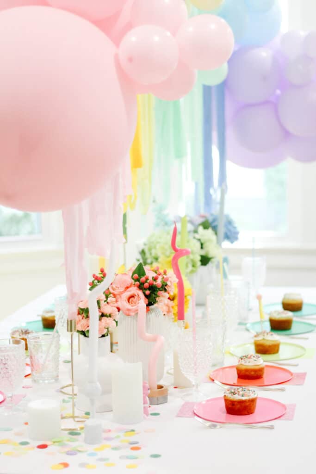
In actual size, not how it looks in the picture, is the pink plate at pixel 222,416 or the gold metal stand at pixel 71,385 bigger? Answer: gold metal stand
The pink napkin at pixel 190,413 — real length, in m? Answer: 0.27
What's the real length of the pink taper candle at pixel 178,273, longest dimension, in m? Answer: 0.26
